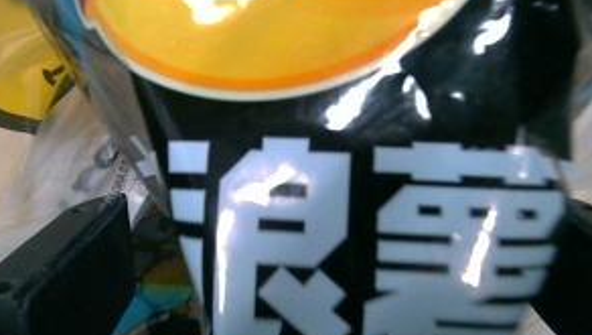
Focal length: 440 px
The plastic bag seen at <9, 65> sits 0.149 m from the camera.
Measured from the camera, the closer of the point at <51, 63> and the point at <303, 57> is the point at <303, 57>.
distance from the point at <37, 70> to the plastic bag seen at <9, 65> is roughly 0.014 m
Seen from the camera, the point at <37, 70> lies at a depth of 0.163 m.
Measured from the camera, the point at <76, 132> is 0.169 m away.
